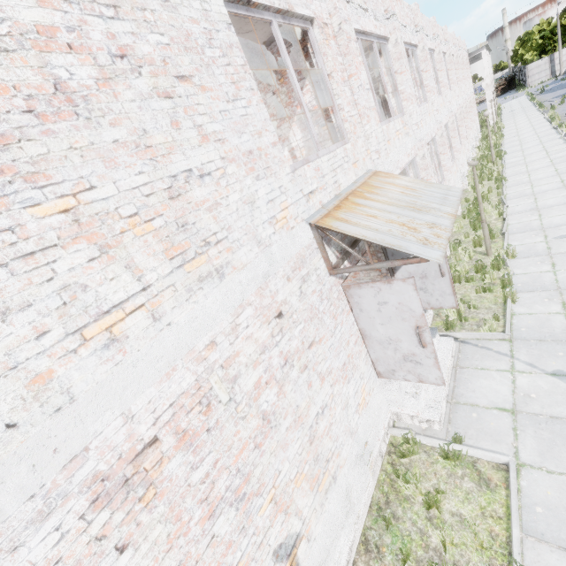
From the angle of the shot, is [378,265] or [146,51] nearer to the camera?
[146,51]

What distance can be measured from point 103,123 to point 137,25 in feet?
3.65

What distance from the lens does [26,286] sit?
72.0 inches

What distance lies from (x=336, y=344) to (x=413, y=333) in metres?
1.29

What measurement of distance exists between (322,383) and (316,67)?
588 centimetres

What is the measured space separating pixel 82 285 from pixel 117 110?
1.49 m

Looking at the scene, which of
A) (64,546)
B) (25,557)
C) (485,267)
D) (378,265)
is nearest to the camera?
(25,557)

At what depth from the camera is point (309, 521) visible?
12.0 ft

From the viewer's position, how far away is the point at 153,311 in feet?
7.95

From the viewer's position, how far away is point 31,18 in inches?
78.3

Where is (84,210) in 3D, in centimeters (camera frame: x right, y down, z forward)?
(-148, -54, 211)

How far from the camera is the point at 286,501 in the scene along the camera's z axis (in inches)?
133

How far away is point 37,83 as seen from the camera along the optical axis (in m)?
1.98

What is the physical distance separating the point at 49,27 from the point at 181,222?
161cm

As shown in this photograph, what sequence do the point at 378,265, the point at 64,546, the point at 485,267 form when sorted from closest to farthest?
the point at 64,546, the point at 378,265, the point at 485,267

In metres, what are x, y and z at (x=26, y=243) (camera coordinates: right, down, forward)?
(-1.67, -0.26, 1.85)

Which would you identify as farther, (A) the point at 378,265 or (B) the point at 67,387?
(A) the point at 378,265

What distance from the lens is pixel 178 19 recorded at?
2912 millimetres

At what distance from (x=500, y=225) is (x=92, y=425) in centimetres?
1424

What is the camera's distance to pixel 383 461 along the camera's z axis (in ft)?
17.7

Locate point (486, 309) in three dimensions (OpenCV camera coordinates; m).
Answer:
(5.57, 0.71, 7.73)

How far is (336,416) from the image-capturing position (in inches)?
172

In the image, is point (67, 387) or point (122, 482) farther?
point (122, 482)
